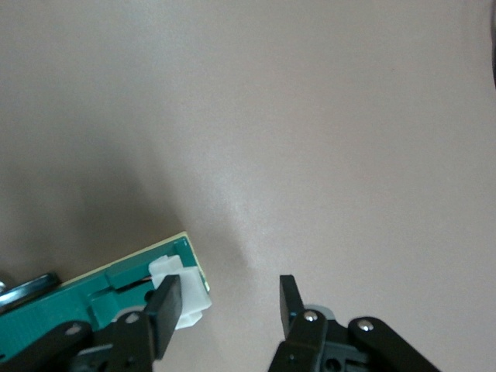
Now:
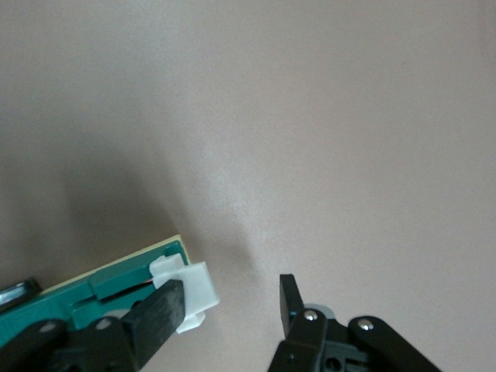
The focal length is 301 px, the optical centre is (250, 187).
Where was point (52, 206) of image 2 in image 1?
[69, 206]
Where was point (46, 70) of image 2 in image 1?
[63, 82]
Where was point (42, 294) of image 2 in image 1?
[63, 285]
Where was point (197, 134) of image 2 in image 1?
[201, 139]
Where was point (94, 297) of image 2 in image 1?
[111, 287]
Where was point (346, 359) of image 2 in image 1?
on the gripper
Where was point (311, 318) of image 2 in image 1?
on the gripper
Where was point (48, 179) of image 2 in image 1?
[66, 181]
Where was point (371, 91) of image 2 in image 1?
[362, 97]
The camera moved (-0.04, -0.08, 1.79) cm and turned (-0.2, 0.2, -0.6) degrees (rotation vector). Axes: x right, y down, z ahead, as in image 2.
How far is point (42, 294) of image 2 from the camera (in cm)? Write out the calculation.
In image 1: (63, 285)
Lens distortion: small
With the camera's turn undone = (63, 285) rotated by (0.2, -0.2, 0.6) degrees = (61, 282)
Parallax in x = 61 - 42 = 19 px
Pixels from centre = 61 - 250 = -189 px
Depth = (focal length · move right - pixels from centre · move ahead) / parallax = (301 · (-0.04) - (-189) · 1.79) / 19 = (-12.04 - (-338.31)) / 19 = 326.27 / 19 = 17.2 cm
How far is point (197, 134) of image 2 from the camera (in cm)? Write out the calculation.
In image 1: (201, 139)
Lens distortion: small
With the camera's turn undone = (201, 139) rotated by (0.2, -0.2, 0.6) degrees = (200, 137)
Parallax in x = 200 - 197 = 3 px, too small to triangulate
Depth ≈ 21.0 cm
